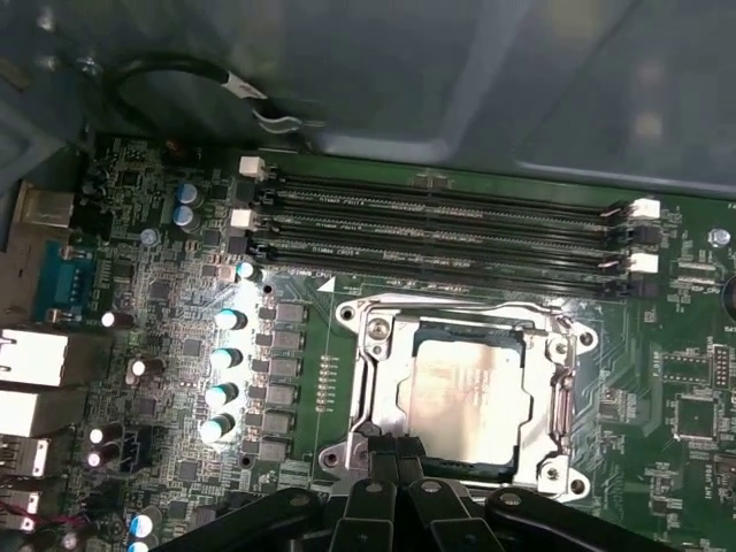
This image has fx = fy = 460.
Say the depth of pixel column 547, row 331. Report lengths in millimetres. 176
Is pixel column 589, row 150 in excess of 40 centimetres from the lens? No.
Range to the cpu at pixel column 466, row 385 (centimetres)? 17.0
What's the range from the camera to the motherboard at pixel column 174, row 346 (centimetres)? 18.0
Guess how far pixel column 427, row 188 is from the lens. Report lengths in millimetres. 183
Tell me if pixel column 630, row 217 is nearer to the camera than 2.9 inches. No.
